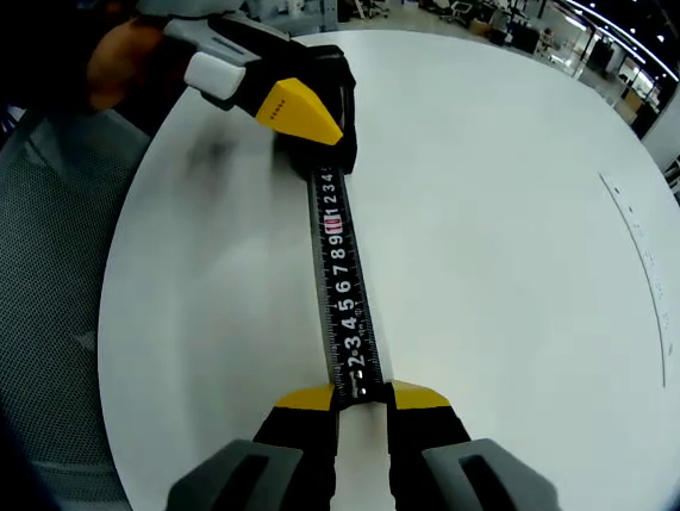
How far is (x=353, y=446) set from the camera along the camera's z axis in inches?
4.26

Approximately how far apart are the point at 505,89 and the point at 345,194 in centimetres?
33.6

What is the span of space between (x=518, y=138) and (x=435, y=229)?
0.177 m

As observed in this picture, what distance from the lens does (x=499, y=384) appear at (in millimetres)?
115

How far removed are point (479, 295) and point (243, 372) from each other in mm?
151

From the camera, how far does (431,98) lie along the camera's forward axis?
0.231m

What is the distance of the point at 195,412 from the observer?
11.8 centimetres

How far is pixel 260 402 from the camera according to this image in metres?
0.121

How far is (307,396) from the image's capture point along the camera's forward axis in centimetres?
8.9

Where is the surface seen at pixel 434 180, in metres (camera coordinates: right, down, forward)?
(0.071, -0.058, 0.178)

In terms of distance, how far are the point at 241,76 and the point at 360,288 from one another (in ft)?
0.436

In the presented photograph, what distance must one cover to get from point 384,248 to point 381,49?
0.365 metres

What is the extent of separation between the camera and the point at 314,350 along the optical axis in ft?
0.435

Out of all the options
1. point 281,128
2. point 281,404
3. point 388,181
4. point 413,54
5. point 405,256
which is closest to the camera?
point 281,404

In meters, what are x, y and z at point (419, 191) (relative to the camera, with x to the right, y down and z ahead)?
(0.058, -0.047, 0.174)

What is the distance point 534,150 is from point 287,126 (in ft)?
0.829

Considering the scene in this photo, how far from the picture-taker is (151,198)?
195 mm

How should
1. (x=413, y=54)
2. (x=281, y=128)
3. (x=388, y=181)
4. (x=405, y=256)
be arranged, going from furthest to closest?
(x=413, y=54), (x=388, y=181), (x=405, y=256), (x=281, y=128)

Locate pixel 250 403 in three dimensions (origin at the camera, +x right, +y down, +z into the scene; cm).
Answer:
(-5.3, 8.4, 12.1)

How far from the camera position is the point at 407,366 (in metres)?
0.126

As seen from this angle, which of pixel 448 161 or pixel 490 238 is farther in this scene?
pixel 448 161

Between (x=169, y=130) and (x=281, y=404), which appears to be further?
(x=169, y=130)
